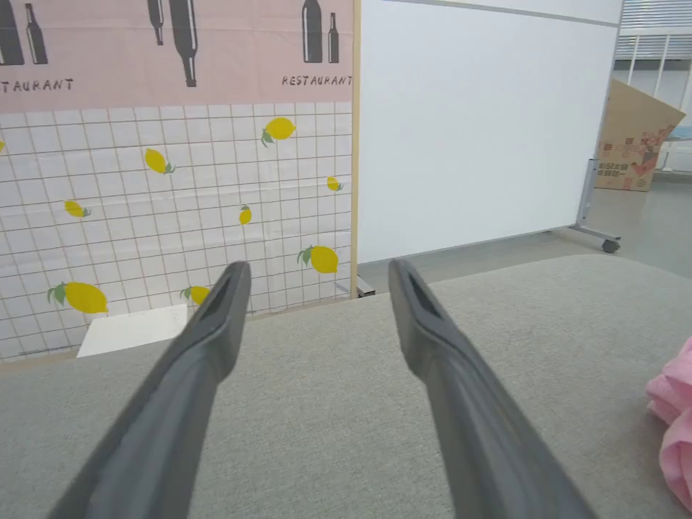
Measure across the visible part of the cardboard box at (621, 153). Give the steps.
Actual size ≈ 55.5 cm
Edges: (605, 188), (649, 95)
Size in pixels = √((649 - 605)² + (188 - 95)²) = 103 px
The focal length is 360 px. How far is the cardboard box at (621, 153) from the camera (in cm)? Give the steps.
Depth = focal length × actual size / size in pixels = 360 × 55.5 / 103 = 194.0 cm
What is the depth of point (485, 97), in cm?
108.7
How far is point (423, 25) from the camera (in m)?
0.952
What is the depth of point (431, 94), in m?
1.028
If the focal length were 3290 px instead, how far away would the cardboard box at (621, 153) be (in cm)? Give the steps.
Depth = focal length × actual size / size in pixels = 3290 × 55.5 / 103 = 1772.8 cm
